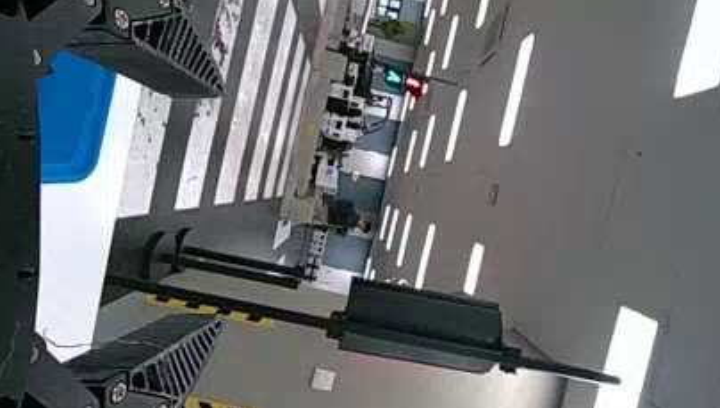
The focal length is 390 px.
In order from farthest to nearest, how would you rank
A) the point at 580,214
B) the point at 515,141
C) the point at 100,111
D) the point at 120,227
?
the point at 515,141 > the point at 580,214 > the point at 120,227 > the point at 100,111

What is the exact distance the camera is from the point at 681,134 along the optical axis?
197.4 centimetres

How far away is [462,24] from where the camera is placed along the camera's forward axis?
7737mm

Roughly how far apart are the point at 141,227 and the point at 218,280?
2.021 feet

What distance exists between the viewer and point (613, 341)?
82.42 inches

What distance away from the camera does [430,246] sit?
6.501 metres

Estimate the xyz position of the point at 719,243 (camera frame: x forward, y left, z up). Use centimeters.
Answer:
(164.9, -156.6, -17.1)

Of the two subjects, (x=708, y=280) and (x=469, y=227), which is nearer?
(x=708, y=280)

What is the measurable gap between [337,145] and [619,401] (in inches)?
308.97

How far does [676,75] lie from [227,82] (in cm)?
283.5

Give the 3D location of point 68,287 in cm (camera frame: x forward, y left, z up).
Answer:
(45.4, 34.3, -9.9)

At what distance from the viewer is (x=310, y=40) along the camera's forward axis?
5773mm

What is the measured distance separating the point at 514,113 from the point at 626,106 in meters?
1.800

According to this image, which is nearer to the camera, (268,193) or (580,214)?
(580,214)

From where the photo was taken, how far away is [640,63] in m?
2.390

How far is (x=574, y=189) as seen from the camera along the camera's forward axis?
280.5 cm

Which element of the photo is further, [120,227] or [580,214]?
[580,214]

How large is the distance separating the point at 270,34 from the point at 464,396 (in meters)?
3.454

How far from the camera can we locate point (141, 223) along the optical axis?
2.088 metres

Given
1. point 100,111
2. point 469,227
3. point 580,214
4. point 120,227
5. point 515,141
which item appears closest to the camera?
point 100,111

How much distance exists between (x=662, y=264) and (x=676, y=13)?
1.468 metres

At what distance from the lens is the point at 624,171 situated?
91.98 inches

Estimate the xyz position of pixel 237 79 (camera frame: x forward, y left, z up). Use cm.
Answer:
(306.5, 96.7, 99.2)
